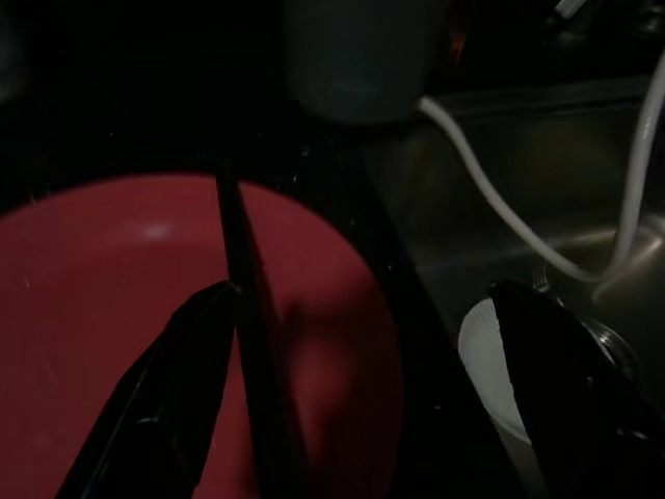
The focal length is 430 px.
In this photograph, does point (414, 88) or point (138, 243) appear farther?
point (414, 88)

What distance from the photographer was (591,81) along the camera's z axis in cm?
39.5

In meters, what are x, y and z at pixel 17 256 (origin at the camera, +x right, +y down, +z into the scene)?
(-0.141, 0.005, 0.186)

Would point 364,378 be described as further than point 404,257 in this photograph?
No

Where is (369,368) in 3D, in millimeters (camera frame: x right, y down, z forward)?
(14, 50, 170)

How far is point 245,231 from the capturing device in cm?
20.9

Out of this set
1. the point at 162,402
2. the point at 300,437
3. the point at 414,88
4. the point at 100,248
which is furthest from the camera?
the point at 414,88

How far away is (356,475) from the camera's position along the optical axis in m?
0.14

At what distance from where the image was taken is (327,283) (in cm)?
19.9

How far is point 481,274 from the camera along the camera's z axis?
450 mm

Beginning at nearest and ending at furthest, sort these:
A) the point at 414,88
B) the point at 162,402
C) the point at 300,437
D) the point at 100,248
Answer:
the point at 162,402
the point at 300,437
the point at 100,248
the point at 414,88

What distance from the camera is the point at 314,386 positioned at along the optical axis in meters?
0.17

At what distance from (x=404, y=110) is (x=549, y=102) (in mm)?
161

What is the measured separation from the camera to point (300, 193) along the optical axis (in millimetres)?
249

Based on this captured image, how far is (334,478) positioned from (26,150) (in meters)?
0.25

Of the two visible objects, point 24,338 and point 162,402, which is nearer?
point 162,402

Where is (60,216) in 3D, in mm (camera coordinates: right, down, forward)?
(-131, -14, 200)

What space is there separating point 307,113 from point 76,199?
0.535ft

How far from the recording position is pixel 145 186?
0.22 m

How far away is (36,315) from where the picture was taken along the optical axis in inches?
7.12

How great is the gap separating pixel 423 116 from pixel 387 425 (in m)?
0.26

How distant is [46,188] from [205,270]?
0.353 feet

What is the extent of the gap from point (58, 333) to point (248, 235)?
9.2cm
